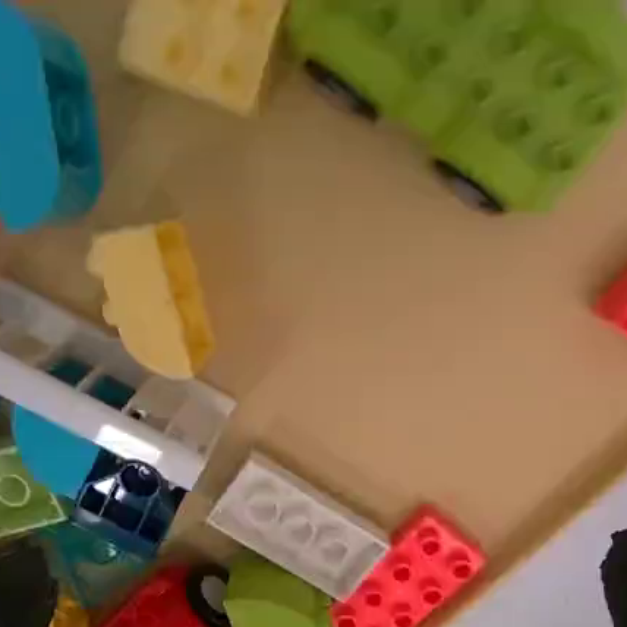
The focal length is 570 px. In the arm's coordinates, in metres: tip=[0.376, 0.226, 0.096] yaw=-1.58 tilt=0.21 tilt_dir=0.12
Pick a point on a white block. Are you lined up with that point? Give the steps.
White block: pixel (299, 523)
Where the gripper would land: (338, 372)
Error right in the image ≈ -0.015 m
Error up in the image ≈ -0.054 m
Image right, in the arm's axes = (cos(yaw), sin(yaw)) = (cos(-1.58), sin(-1.58)) = (-0.009, -1.000)
Image up, in the arm's axes = (-sin(yaw), cos(yaw)) = (1.000, -0.009)
Move = error right · image right + error up · image up = -0.015 · (-0.009, -1.000) + (-0.054) · (1.000, -0.009) = (-0.054, 0.015) m
Goal = tip + move = (0.376, 0.226) + (-0.054, 0.015) = (0.322, 0.241) m
Length of the move = √((-0.054)² + 0.015²) = 0.056 m
Lined up (within 0.02 m)? 0.056 ≥ 0.02, so no
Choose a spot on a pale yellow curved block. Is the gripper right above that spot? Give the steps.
Pale yellow curved block: pixel (156, 296)
Where the gripper would land: (338, 372)
Error right in the image ≈ -0.054 m
Error up in the image ≈ 0.033 m
Image right, in the arm's axes = (cos(yaw), sin(yaw)) = (cos(-1.58), sin(-1.58)) = (-0.009, -1.000)
Image up, in the arm's axes = (-sin(yaw), cos(yaw)) = (1.000, -0.009)
Move = error right · image right + error up · image up = -0.054 · (-0.009, -1.000) + 0.033 · (1.000, -0.009) = (0.033, 0.054) m
Goal = tip + move = (0.376, 0.226) + (0.033, 0.054) = (0.409, 0.280) m
Length of the move = √(0.033² + 0.054²) = 0.063 m
Lined up (within 0.02 m)? 0.063 ≥ 0.02, so no
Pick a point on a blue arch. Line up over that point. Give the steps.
Blue arch: pixel (34, 116)
Where the gripper would land: (338, 372)
Error right in the image ≈ -0.083 m
Error up in the image ≈ 0.083 m
Image right, in the arm's axes = (cos(yaw), sin(yaw)) = (cos(-1.58), sin(-1.58)) = (-0.009, -1.000)
Image up, in the arm's axes = (-sin(yaw), cos(yaw)) = (1.000, -0.009)
Move = error right · image right + error up · image up = -0.083 · (-0.009, -1.000) + 0.083 · (1.000, -0.009) = (0.084, 0.082) m
Goal = tip + move = (0.376, 0.226) + (0.084, 0.082) = (0.460, 0.308) m
Length of the move = √(0.084² + 0.082²) = 0.117 m
Lined up before moving (within 0.02 m)? 0.117 ≥ 0.02, so no
